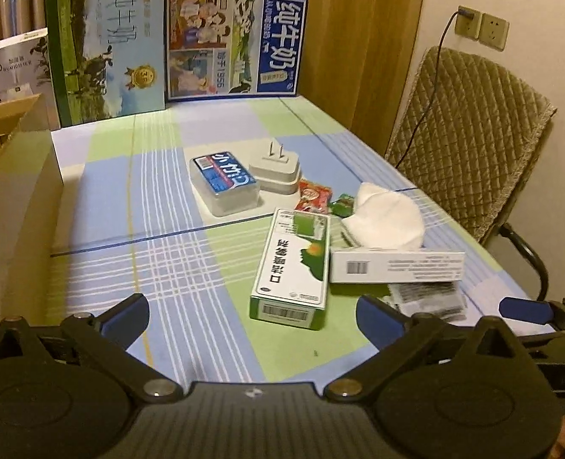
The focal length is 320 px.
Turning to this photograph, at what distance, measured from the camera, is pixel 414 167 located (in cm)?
88.7

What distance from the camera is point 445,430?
0.044m

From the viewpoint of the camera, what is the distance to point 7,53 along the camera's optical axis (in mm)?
304

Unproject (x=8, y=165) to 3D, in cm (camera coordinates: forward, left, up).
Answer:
(16.5, 20.1, 4.6)

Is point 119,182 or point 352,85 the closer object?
point 119,182

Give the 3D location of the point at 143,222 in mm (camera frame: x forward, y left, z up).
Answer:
(312, 146, 7)

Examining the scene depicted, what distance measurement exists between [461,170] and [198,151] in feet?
2.230

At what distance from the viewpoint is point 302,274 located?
0.822 ft

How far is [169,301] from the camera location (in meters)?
0.247

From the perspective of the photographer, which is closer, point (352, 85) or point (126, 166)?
point (126, 166)

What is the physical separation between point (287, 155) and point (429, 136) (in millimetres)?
618

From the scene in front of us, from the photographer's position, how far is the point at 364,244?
306 millimetres

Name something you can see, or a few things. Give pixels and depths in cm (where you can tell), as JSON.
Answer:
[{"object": "white plug adapter", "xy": [276, 167], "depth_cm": 37.3}, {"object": "padded chair", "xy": [469, 142], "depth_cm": 70.8}, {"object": "clear floss case", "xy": [226, 184]}, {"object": "checked tablecloth", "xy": [159, 188], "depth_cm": 35.9}, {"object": "green-and-white box", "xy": [293, 266], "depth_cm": 25.6}, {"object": "white tissue wad", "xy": [384, 216], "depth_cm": 32.0}]

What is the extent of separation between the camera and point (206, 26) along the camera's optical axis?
48.9cm

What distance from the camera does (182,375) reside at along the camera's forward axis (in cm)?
20.1

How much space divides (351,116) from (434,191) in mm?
336

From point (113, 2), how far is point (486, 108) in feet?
2.763

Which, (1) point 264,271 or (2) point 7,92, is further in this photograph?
(2) point 7,92
